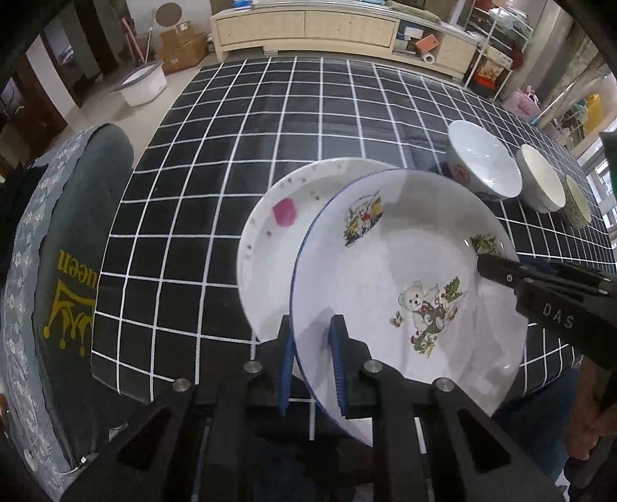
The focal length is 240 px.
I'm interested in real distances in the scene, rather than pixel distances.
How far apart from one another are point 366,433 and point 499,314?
0.149 m

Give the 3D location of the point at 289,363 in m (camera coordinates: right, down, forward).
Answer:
(-0.009, 0.040, 0.084)

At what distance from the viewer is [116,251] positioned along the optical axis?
18.9 cm

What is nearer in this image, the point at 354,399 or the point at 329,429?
the point at 354,399

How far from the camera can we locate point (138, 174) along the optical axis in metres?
0.222

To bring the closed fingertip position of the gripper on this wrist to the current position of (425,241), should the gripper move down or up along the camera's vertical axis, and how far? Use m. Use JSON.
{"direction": "up", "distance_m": 0.048}

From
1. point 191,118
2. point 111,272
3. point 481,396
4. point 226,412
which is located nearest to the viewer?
point 226,412

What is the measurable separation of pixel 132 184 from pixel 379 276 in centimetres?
29.4

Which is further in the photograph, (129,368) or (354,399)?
(129,368)

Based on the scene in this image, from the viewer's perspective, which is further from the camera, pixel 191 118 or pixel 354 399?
pixel 191 118

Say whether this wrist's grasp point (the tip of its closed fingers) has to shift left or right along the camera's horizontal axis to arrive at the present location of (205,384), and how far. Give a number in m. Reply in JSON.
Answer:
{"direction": "left", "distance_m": 0.038}

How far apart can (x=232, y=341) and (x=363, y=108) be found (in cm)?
31.1

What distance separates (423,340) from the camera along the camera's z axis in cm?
15.6

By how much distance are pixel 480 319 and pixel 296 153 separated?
0.784ft

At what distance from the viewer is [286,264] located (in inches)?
7.07

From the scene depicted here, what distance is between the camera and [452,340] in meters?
0.156

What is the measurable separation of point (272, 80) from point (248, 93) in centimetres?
4.8

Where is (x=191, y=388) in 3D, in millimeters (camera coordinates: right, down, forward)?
(-41, 44, 63)

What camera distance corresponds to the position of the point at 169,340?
0.545ft

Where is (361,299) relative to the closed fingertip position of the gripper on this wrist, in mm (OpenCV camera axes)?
(33, -7, 23)

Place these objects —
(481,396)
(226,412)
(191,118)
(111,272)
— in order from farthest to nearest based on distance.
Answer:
(191,118)
(111,272)
(481,396)
(226,412)

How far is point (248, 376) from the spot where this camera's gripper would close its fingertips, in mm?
63

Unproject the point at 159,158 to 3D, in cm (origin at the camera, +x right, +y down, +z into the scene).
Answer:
(-19.2, -12.4, 23.0)

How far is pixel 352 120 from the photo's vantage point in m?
0.255

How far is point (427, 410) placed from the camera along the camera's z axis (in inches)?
2.39

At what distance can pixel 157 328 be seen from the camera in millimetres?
169

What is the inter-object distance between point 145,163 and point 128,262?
0.445ft
